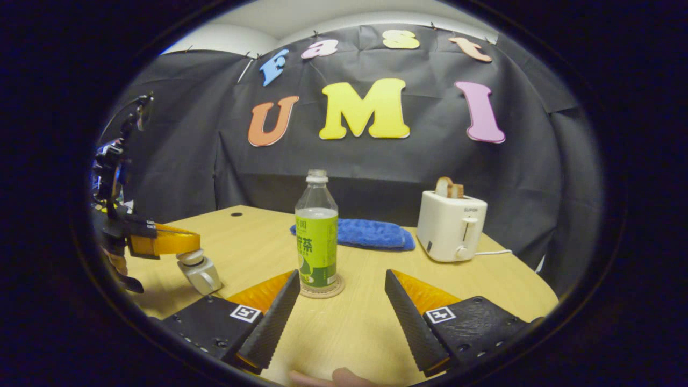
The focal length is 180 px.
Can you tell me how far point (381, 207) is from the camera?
615 mm

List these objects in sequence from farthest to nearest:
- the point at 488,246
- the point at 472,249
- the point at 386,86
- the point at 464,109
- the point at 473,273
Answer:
the point at 386,86, the point at 464,109, the point at 488,246, the point at 472,249, the point at 473,273

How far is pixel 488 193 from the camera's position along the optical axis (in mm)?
456

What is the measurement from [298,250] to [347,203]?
1.428 feet

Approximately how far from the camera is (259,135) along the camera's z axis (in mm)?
807

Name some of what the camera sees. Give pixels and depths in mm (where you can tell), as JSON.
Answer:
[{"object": "blue towel", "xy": [370, 234], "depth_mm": 466}, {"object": "counter", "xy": [365, 322], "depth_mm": 177}, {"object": "round coaster", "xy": [322, 288], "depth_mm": 239}, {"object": "water bottle", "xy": [316, 237]}, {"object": "teapot lid", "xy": [191, 256]}, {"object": "white toaster", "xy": [450, 226], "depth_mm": 310}]

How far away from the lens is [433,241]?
352 mm

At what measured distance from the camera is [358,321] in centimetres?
17.9

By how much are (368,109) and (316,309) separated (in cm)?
71.0

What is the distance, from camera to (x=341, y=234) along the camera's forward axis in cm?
47.1

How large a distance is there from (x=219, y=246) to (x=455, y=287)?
56.4 centimetres

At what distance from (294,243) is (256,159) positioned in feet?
2.079

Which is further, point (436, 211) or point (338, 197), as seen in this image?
point (338, 197)

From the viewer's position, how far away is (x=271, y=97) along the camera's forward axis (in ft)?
2.544

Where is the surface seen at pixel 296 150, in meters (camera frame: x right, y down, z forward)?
(-0.220, -0.236, 0.715)

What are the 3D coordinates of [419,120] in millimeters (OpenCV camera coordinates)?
(264, -314, 522)

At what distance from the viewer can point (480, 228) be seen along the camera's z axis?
0.289m

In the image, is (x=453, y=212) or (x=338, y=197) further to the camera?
(x=338, y=197)
